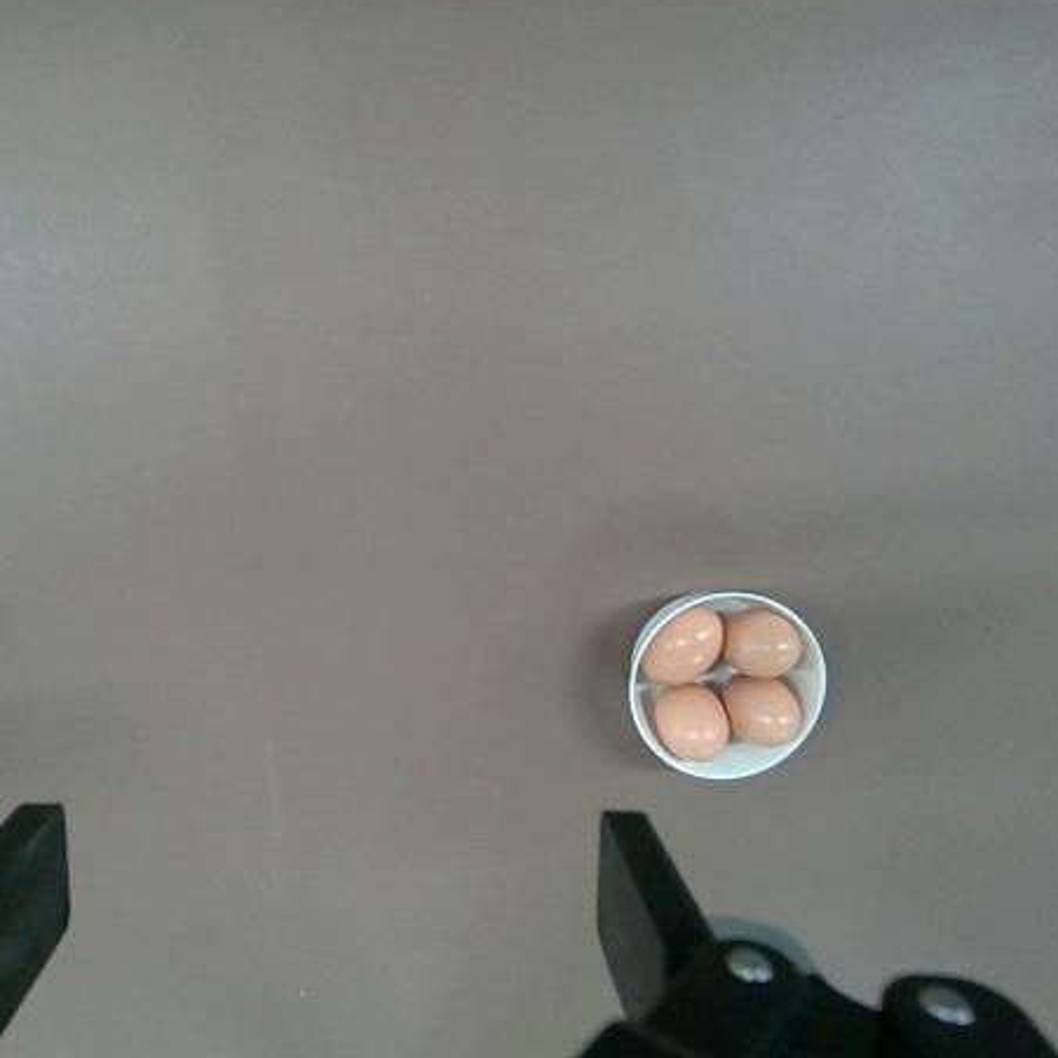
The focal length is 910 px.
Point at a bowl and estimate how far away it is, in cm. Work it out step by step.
Pixel: (747, 758)
Endpoints: (629, 686), (824, 686)
Apparent size = 824 − 629 = 195 px
Physical size ≈ 11.5 cm
Distance from the camera = focal length × physical size ÷ apparent size = 910 × 11.5 ÷ 195 = 53.7 cm
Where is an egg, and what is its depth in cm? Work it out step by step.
Pixel: (683, 648)
Endpoints: (645, 675), (721, 624)
Apparent size = √((721 − 645)² + (675 − 624)²) = 92 px
Physical size ≈ 5.5 cm
Distance from the camera = focal length × physical size ÷ apparent size = 910 × 5.5 ÷ 92 = 54.4 cm
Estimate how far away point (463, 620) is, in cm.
58.8
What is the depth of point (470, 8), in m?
0.527
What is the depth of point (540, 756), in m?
0.602
